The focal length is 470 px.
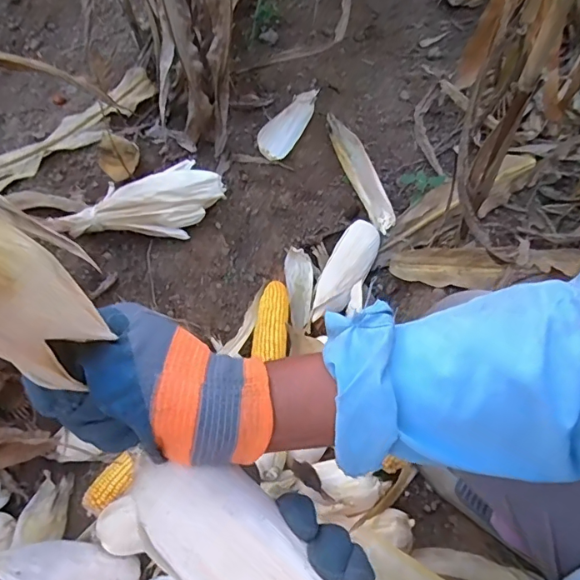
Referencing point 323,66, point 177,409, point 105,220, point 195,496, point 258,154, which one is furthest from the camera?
point 323,66

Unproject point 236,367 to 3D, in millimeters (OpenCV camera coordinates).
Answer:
(-29, 42, 259)

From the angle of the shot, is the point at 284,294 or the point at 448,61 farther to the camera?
the point at 448,61

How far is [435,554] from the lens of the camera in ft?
2.07

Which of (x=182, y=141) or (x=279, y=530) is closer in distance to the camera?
(x=279, y=530)

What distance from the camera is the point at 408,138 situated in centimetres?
97.2

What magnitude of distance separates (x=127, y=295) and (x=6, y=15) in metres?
0.84

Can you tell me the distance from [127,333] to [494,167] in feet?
1.88

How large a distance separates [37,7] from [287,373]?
1286 millimetres

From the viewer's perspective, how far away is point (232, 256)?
830 mm

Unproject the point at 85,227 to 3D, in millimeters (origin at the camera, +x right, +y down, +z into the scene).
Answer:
(-337, -102, 783)

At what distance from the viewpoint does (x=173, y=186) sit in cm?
75.8

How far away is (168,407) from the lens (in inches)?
9.28

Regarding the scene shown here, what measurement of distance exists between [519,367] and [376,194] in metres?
0.67

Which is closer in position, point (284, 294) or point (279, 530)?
point (279, 530)

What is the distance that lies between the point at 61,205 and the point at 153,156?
0.20 metres

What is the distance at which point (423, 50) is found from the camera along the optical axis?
1072 millimetres

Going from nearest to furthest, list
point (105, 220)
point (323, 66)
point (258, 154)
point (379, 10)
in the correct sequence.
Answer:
point (105, 220) → point (258, 154) → point (323, 66) → point (379, 10)

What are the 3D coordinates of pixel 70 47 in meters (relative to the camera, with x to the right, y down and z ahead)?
(-0.515, -0.569, 1.113)

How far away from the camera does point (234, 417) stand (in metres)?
0.25

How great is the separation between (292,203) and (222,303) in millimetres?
247

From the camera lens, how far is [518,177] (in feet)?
2.87

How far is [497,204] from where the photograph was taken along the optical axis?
0.87 meters
